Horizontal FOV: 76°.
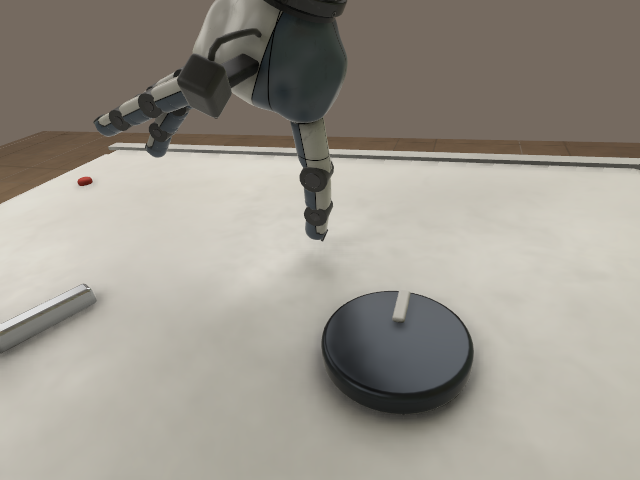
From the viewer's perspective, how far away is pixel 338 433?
209mm

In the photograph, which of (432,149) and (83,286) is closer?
(83,286)

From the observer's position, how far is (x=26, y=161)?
3651 mm

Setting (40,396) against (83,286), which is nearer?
(40,396)

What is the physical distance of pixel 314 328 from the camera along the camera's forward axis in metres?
0.276

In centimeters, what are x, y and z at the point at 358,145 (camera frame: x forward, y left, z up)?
(329.1, -31.1, 76.4)

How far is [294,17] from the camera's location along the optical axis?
222mm

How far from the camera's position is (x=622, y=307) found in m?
0.270

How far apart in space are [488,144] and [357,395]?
3.215 m

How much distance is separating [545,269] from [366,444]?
0.201 meters

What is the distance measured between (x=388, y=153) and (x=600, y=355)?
0.361 meters

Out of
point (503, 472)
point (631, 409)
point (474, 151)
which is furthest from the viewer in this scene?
point (474, 151)

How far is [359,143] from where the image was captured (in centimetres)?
333.2

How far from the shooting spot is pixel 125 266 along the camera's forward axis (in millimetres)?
363

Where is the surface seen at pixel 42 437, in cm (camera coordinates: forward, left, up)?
(22.1, 15.1, -10.7)

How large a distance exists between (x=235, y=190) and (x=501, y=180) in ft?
1.003

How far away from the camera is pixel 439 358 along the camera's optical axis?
22.7 cm

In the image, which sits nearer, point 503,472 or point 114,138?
point 503,472

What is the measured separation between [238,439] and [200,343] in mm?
80

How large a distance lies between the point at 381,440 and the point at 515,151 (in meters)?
3.111

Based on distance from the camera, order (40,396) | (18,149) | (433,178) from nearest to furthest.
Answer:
(40,396), (433,178), (18,149)

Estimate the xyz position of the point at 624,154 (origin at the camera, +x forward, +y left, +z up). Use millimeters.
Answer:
(2699, -2020, 567)

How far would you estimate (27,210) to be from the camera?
488 millimetres
